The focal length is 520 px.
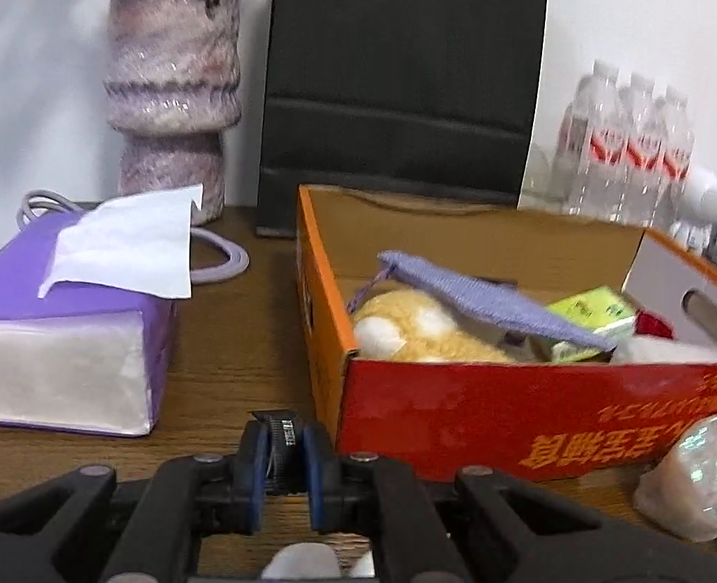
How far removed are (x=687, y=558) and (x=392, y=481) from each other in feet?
0.18

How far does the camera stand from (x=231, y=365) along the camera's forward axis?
0.29 metres

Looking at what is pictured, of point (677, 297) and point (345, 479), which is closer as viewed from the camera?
point (345, 479)

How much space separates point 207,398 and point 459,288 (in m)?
0.15

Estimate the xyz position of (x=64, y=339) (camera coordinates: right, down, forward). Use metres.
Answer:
(-0.121, 0.020, 0.191)

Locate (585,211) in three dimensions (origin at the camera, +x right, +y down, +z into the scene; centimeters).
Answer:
(28.7, -10.0, 60.9)

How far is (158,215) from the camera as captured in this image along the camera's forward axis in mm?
249

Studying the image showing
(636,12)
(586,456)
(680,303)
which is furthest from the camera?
(636,12)

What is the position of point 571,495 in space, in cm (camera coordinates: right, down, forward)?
(10.7, 9.7, 22.7)

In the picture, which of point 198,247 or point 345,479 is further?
point 198,247

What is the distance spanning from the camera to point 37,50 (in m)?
0.47

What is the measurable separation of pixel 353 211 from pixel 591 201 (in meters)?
0.37

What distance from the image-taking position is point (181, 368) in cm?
28.1

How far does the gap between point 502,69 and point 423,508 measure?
0.46 m

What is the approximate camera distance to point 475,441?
20.7cm

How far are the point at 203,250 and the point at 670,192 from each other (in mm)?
597

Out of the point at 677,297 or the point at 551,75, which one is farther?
the point at 551,75

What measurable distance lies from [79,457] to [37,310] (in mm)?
71

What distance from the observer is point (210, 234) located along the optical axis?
1.436 feet

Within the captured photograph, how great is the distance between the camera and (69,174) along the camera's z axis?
539mm

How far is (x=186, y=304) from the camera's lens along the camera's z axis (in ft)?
1.14

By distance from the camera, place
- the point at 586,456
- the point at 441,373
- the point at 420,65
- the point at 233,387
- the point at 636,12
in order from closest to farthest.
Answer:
the point at 441,373 < the point at 586,456 < the point at 233,387 < the point at 420,65 < the point at 636,12

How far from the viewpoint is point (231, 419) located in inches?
9.80
